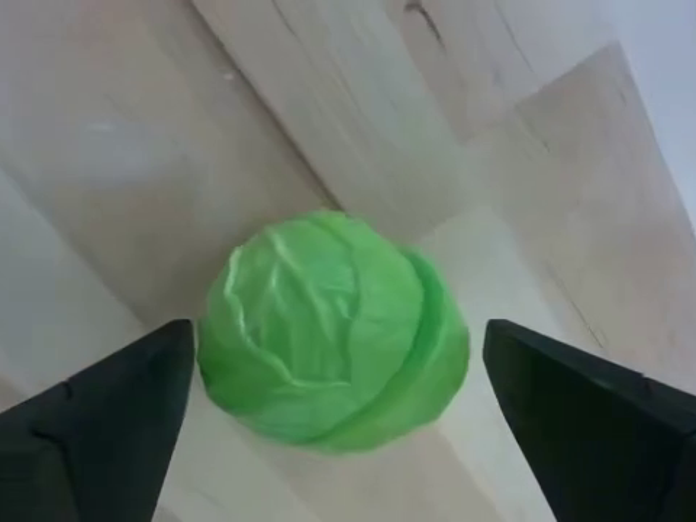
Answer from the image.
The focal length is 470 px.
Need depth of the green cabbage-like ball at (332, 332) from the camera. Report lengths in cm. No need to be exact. 9 cm, roughly.
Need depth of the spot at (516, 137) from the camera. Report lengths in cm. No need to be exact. 12 cm, roughly.
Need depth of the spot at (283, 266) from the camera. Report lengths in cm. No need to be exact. 9 cm, roughly.
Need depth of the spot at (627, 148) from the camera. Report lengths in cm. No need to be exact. 13 cm, roughly.
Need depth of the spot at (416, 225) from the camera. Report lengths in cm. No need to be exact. 12 cm, roughly.
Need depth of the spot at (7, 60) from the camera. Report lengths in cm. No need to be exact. 9 cm, roughly.
